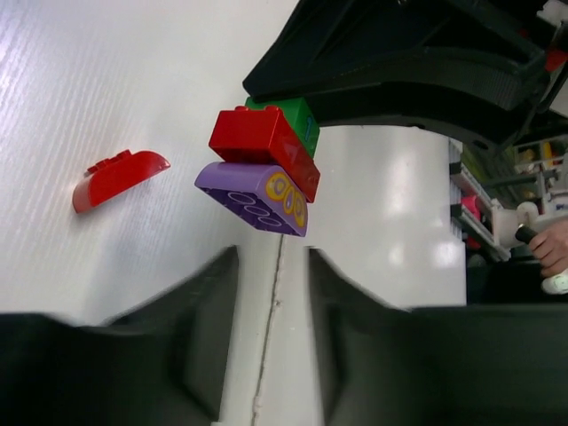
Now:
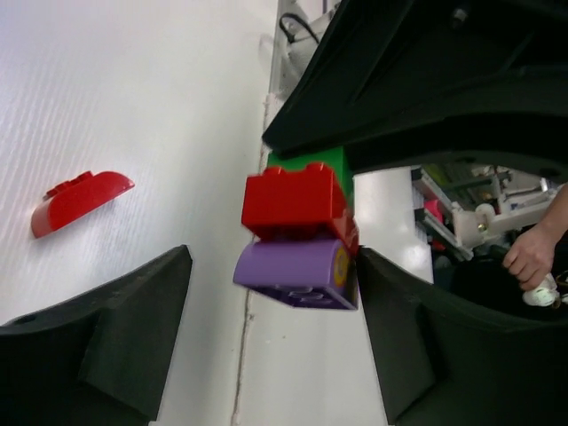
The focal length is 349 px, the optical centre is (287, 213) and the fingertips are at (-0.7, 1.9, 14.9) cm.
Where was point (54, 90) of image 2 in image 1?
[98, 69]
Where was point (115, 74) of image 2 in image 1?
[155, 55]
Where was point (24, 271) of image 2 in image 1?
[65, 243]
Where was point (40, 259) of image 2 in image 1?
[79, 233]
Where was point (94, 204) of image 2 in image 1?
[132, 182]
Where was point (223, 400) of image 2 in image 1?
[246, 381]
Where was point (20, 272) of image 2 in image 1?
[62, 245]
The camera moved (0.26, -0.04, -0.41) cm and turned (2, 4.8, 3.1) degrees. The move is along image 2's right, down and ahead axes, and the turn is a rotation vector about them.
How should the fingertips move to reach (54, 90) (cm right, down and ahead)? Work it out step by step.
Same point in image 1: (98, 69)
Lens distortion: small
With the camera's turn undone = (98, 69) rotated by (-2, -4.8, -3.1) degrees = (54, 88)
Shift in y = 88 - 90 = -2 px, too small to triangulate
Depth by eye: about 24.9 cm
Right of the camera: about -16.8 cm
Down from the camera: about -8.9 cm
Offset = (right, down, depth) - fingertips = (-16.8, -8.9, 24.9) - (-0.7, 1.9, 14.9) = (-16.1, -10.8, 10.0) cm
Would closing now pinch that exact spot? no
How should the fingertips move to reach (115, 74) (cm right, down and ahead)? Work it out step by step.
Same point in image 1: (155, 55)
Lens distortion: small
With the camera's turn undone = (155, 55) rotated by (-2, -4.8, -3.1) degrees = (114, 72)
Shift in y = 72 - 74 = -2 px, too small to triangulate
Depth by eye: about 28.9 cm
Right of the camera: about -14.4 cm
Down from the camera: about -11.6 cm
Offset = (right, down, depth) - fingertips = (-14.4, -11.6, 28.9) - (-0.7, 1.9, 14.9) = (-13.7, -13.5, 14.0) cm
Would closing now pinch that exact spot? no
